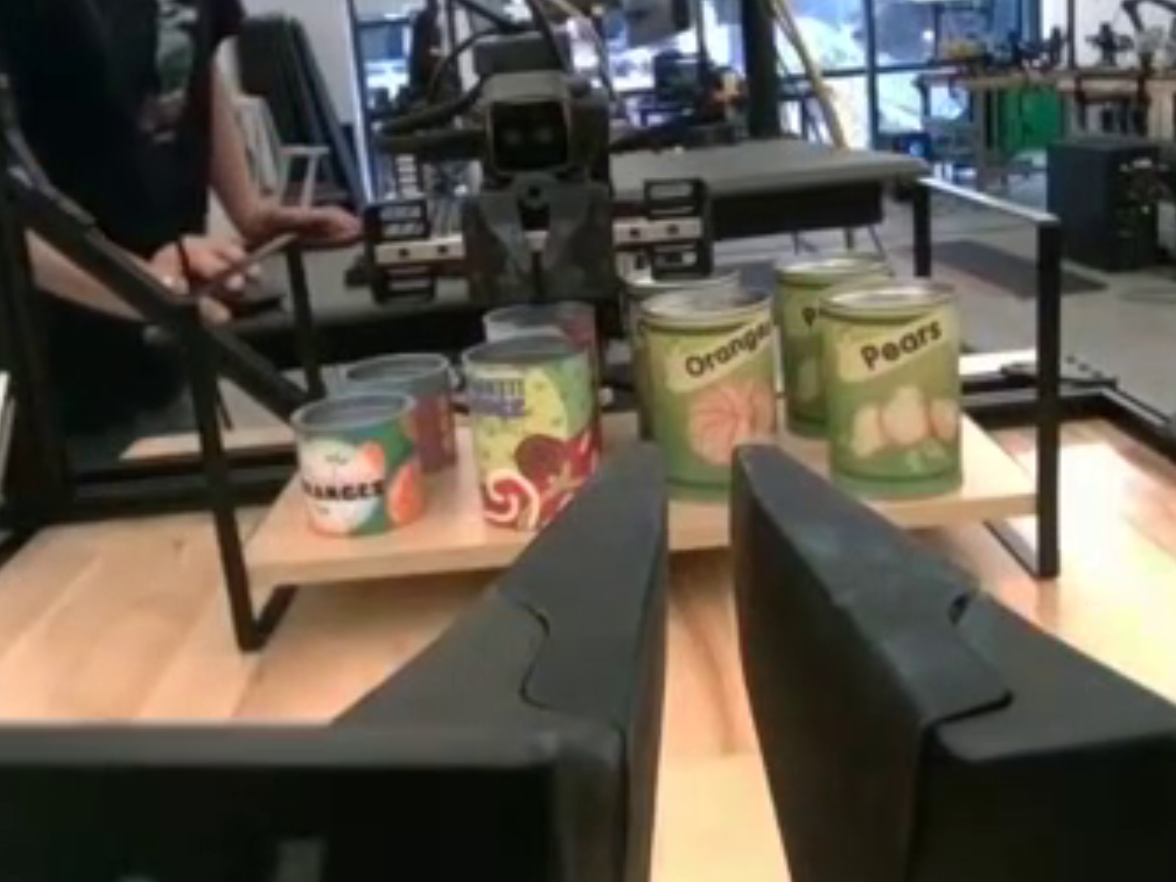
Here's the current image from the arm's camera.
Which half of a mirrored copy of this photo contains the green can seen at (894, 320), right or left? Return JSON.
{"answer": "left"}

If the camera image is displayed rotated a half-turn, which side, left or right, would the green can seen at (894, 320) be on relative to the green-sided can seen at (645, 285)? Return JSON.
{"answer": "left"}

